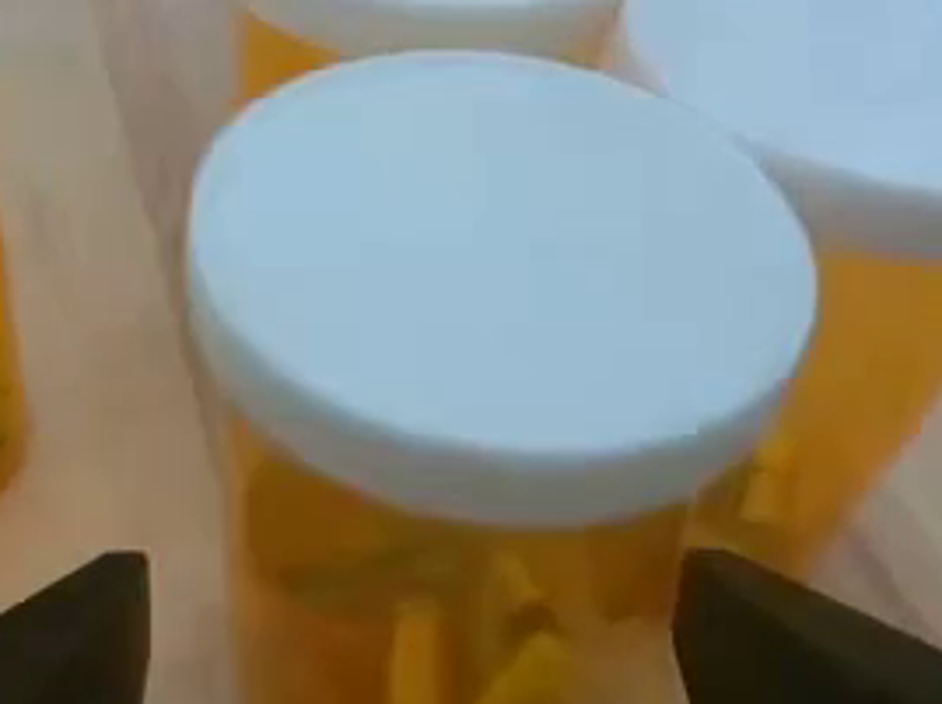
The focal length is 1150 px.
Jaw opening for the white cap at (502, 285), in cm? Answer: 4.2 centimetres
